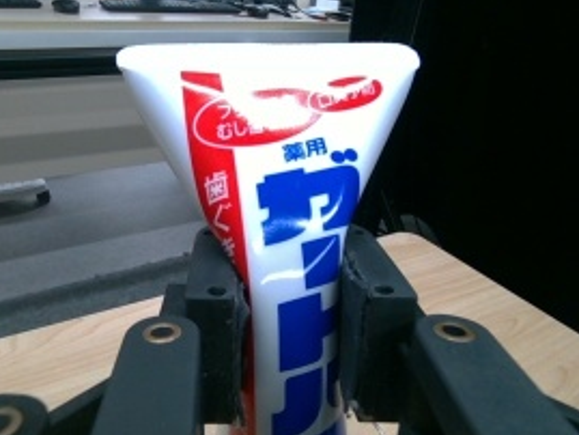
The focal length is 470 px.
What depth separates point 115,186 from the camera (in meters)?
2.001

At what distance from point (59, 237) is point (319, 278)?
5.622 feet

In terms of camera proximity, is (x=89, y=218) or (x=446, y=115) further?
(x=89, y=218)

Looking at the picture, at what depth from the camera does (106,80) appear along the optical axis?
48.77 inches

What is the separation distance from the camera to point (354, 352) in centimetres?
8.3

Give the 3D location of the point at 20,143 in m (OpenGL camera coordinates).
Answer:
(-0.723, 0.201, -1.181)

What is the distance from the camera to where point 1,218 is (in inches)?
65.00

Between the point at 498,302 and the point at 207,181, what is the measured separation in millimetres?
503

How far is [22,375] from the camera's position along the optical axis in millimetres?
341

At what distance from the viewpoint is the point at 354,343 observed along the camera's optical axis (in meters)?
0.083

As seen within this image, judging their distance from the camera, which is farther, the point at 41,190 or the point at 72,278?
the point at 41,190

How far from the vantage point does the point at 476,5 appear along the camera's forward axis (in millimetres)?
1038

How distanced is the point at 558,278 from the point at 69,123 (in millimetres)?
1230

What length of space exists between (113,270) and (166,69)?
1507 mm

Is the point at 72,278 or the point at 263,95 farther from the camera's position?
the point at 72,278

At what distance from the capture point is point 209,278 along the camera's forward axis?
3.19 inches

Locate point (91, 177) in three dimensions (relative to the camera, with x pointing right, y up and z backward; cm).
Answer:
(-90.4, 18.3, -204.5)

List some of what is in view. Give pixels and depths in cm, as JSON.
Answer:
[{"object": "tube", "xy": [291, 222], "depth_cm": 8.6}]
